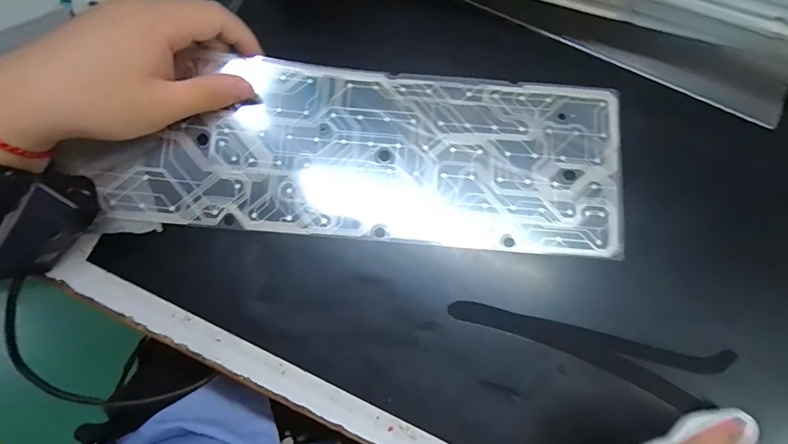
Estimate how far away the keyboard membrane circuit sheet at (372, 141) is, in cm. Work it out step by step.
Edges: (59, 148), (622, 194)
Actual span ≈ 38.9 cm
Span in the image = sqrt((622 - 59)^2 + (194 - 148)^2) = 565 px
Focal length ≈ 400 px
Distance from the camera = focal length * actual span / span in the image = 400 * 38.9 / 565 = 27.5 cm
